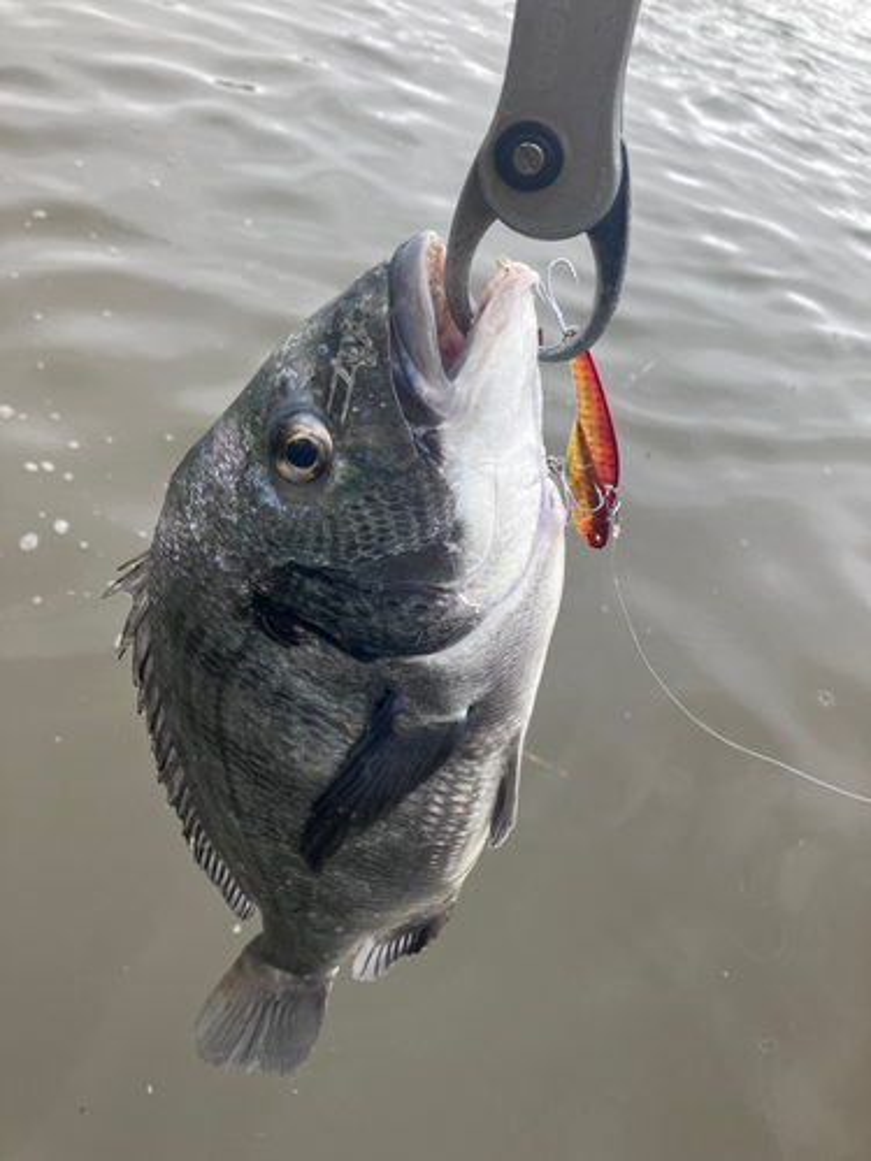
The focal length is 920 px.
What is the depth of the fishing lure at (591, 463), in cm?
37.4
